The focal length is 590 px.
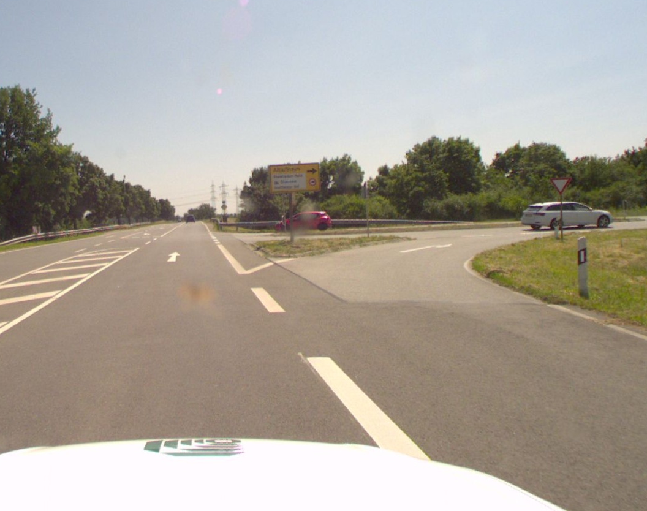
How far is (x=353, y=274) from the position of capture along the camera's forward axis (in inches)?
588

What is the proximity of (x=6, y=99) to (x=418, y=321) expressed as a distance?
4227 centimetres

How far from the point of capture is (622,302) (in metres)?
10.5

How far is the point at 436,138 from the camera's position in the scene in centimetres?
8302

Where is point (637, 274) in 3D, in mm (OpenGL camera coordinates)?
(7405, -387, -17087)

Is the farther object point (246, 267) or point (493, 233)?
point (493, 233)

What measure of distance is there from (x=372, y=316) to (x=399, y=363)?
9.07 ft

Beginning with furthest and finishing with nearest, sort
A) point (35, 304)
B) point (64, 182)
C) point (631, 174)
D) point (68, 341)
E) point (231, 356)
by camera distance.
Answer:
1. point (631, 174)
2. point (64, 182)
3. point (35, 304)
4. point (68, 341)
5. point (231, 356)

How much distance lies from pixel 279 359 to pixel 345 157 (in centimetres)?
7370

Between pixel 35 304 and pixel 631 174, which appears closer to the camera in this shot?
pixel 35 304

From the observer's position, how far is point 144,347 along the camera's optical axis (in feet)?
21.9

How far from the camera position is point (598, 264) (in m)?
18.5

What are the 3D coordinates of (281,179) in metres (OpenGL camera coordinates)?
(-2.10, 3.34, -26.64)

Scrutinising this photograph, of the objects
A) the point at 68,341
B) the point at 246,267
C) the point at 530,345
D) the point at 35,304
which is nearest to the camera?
the point at 68,341

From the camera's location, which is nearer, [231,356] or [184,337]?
[231,356]

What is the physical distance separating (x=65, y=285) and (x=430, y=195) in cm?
6292

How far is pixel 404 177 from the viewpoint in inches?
2808

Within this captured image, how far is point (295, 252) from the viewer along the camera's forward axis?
21582mm

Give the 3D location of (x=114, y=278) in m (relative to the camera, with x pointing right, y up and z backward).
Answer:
(-5.21, -0.59, -14.01)

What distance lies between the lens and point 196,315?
897 centimetres

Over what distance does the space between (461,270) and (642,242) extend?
45.9ft

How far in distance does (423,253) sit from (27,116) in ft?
112

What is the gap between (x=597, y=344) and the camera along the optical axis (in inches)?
302
